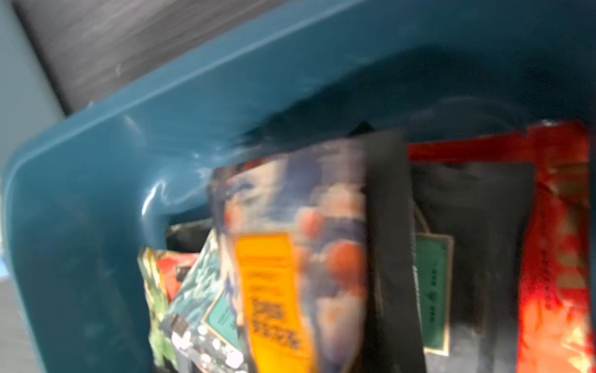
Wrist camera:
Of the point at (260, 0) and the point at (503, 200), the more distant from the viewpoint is the point at (260, 0).
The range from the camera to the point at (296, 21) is 0.08 m.
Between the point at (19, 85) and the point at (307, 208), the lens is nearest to the point at (307, 208).
